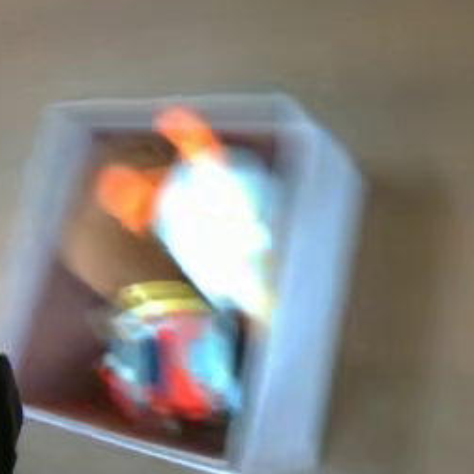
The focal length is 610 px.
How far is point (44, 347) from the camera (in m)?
0.403
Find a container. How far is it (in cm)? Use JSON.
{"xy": [45, 300], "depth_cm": 40.6}
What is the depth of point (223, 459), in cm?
28.8
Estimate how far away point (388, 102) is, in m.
0.419
